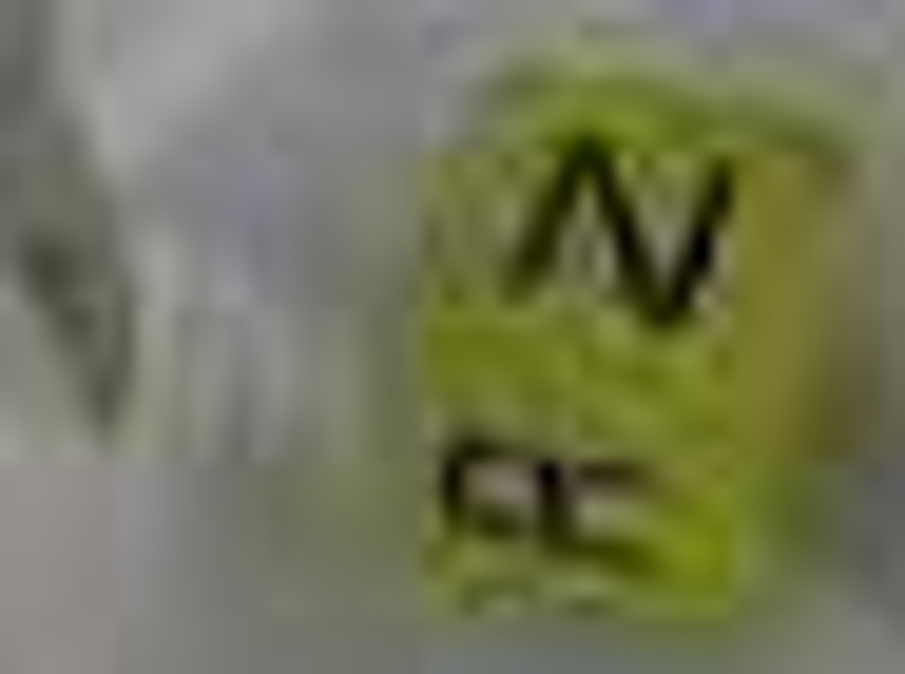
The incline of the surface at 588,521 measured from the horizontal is 83 degrees.
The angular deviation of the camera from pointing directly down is 37 degrees.
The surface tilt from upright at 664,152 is 88 degrees.
